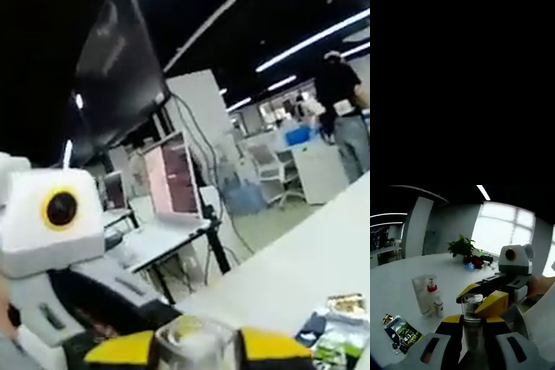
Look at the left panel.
| further back: the spot at pixel 254,86 or the packet at 339,336 | The spot at pixel 254,86 |
| depth excess of the spot at pixel 26,190 over the spot at pixel 298,366 | 84 mm |
| measured depth of the spot at pixel 80,205 | 172 mm |
| measured distance the packet at 339,336 to the spot at pixel 258,186 | 3462 mm |
| the spot at pixel 258,186 or the spot at pixel 354,48 nearer camera | The spot at pixel 258,186 |
| depth to the spot at pixel 155,72 | 528 mm |
